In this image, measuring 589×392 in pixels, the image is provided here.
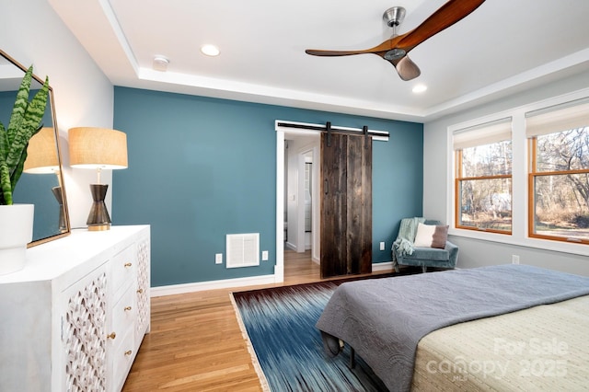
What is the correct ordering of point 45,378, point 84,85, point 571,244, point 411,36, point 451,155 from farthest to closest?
1. point 451,155
2. point 571,244
3. point 84,85
4. point 411,36
5. point 45,378

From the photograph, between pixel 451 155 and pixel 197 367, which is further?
pixel 451 155

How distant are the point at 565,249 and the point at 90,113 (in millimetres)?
4777

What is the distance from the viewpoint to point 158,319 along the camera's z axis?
2375 mm

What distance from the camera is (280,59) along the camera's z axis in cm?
251

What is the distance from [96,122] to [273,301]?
2.46 meters

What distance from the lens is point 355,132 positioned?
3854 mm

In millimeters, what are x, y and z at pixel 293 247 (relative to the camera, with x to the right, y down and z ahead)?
(-31, 1135, 5688)

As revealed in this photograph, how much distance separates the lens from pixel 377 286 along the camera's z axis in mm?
1633

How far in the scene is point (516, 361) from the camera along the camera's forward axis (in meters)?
0.90

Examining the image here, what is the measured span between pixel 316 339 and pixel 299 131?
254cm

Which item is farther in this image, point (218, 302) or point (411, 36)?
point (218, 302)

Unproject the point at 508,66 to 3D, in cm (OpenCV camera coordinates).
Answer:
(220, -133, 264)

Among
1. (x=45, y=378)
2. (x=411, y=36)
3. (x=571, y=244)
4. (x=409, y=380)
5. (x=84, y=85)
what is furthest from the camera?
(x=571, y=244)

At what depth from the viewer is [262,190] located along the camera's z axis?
338 centimetres

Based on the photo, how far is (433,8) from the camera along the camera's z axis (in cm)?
180

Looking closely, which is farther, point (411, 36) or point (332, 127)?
point (332, 127)

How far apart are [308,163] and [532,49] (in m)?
3.85

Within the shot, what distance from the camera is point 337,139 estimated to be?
3.73 meters

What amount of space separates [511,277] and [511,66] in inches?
86.5

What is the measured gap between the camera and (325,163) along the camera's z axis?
366cm

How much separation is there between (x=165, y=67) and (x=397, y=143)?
11.1ft

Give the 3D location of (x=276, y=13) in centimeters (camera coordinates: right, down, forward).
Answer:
(-13, -134, 188)
